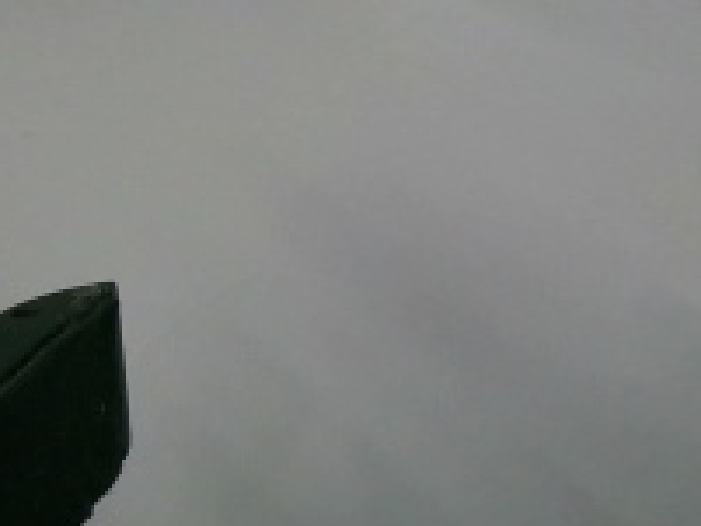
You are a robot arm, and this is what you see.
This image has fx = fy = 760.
Q: Is the surface at (612, 1) located more distant from the camera compared to the surface at (594, 350)? Write 1 for yes and 0 for no.
A: 1
Q: What depth does the camera see the surface at (556, 50) at?
A: The distance from the camera to the surface at (556, 50) is 19.7 centimetres.
Q: Find the distance between the surface at (197, 74) and the camera.
A: The surface at (197, 74) lies at roughly 20.5 centimetres from the camera.
Q: Is the surface at (699, 210) in excess of 10 centimetres from the lens? Write 1 for yes and 0 for no.
A: 1
Q: Give the depth of the surface at (99, 454) relative to the camera.
A: Relative to the camera, the surface at (99, 454) sits at a depth of 8.3 centimetres.
Q: i need the depth for the surface at (238, 186)
A: From the lens, the surface at (238, 186) is about 17.8 centimetres away.
Q: I need the actual distance from the surface at (556, 50) to the surface at (594, 350), not the on-screen one.
A: The direct distance between the surface at (556, 50) and the surface at (594, 350) works out to 9.2 centimetres.
